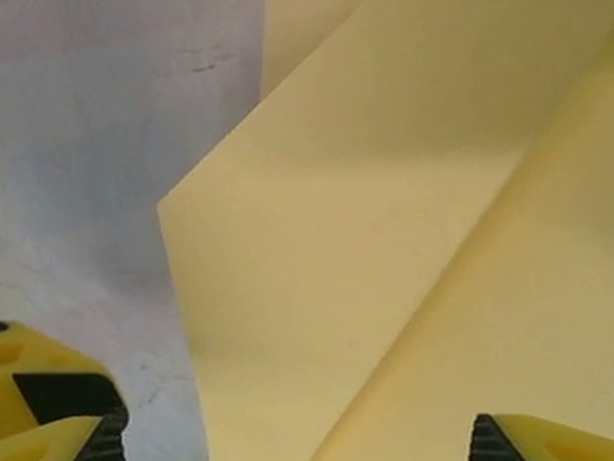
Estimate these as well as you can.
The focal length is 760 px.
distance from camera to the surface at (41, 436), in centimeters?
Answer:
roughly 8.4 cm
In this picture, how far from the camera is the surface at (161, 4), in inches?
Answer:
roughly 6.9 in
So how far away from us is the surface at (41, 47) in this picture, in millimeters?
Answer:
roughly 225 mm
